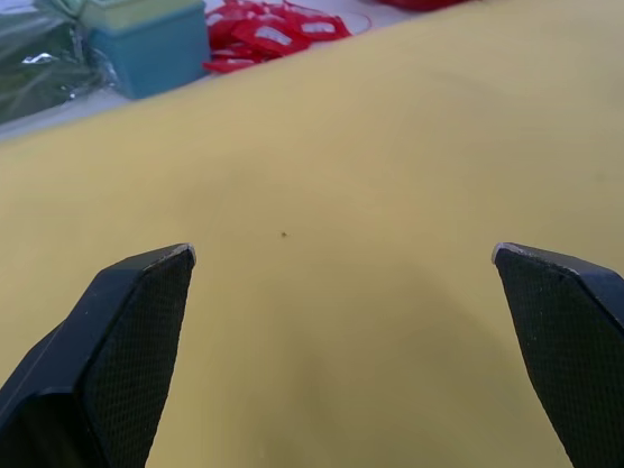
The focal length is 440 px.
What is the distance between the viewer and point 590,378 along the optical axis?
7.0 cm

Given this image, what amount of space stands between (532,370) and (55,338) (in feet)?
0.279

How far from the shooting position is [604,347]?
0.067 metres

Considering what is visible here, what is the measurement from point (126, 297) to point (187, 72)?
1.244 ft

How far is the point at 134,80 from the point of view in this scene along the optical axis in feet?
1.222

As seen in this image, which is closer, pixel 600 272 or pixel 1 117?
pixel 600 272

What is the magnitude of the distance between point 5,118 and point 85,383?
15.13 inches

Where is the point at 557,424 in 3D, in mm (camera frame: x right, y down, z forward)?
(43, 34, 79)

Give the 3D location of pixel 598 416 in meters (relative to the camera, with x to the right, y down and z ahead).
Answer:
(0.044, 0.028, 0.069)

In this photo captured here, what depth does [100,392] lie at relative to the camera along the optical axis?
59mm

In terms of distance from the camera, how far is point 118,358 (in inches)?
2.49

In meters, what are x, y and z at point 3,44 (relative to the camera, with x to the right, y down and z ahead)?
(-0.250, -0.154, 0.342)

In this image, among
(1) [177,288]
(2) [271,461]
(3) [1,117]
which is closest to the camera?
(1) [177,288]

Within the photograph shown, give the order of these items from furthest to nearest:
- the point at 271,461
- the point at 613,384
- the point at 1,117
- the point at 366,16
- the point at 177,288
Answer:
the point at 366,16, the point at 1,117, the point at 271,461, the point at 177,288, the point at 613,384

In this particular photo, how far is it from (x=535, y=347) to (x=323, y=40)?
16.42 inches

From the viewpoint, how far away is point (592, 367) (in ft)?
0.229

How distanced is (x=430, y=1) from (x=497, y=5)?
0.072 metres

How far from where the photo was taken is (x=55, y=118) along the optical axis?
0.348m

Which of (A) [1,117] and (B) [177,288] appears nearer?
(B) [177,288]

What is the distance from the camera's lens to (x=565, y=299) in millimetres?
77

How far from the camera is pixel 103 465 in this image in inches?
2.40

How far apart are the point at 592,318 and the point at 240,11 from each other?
1.558 feet
